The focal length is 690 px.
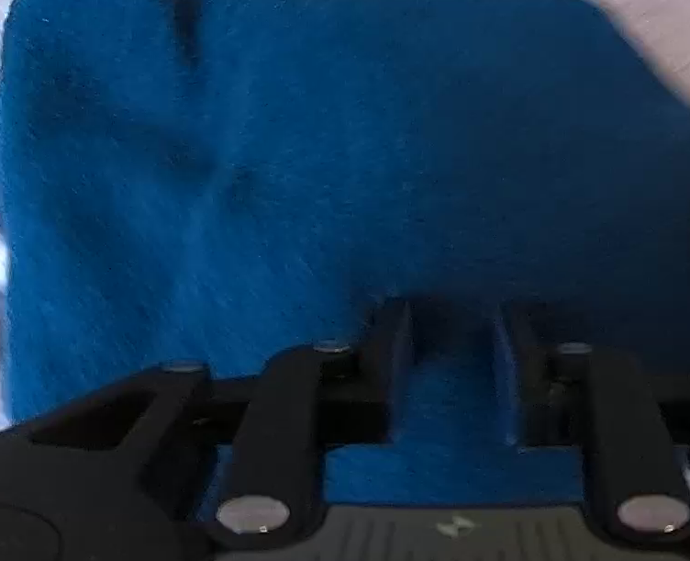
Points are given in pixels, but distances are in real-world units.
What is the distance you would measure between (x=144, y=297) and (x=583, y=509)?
129 millimetres

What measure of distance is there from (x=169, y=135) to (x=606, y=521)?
0.523 feet

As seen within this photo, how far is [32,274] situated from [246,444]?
0.403 ft

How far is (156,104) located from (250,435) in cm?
13.6

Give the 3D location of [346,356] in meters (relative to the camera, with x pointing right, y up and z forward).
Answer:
(0.000, -0.012, 0.105)

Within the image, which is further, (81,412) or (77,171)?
(77,171)

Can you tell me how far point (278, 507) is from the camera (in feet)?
0.226

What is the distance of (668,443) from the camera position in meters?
0.073

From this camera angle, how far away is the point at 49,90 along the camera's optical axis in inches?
7.63

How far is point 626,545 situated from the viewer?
0.059 m

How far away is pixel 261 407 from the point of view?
8.9 cm

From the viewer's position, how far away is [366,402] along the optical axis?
9.7 centimetres

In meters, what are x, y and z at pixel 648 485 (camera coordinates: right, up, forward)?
(0.031, -0.023, 0.066)

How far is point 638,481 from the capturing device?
0.219 feet

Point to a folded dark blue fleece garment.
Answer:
(330, 164)

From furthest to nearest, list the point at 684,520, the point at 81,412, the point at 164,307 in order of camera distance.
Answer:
the point at 164,307 → the point at 81,412 → the point at 684,520

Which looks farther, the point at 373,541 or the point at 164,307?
the point at 164,307

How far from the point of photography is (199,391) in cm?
9.4
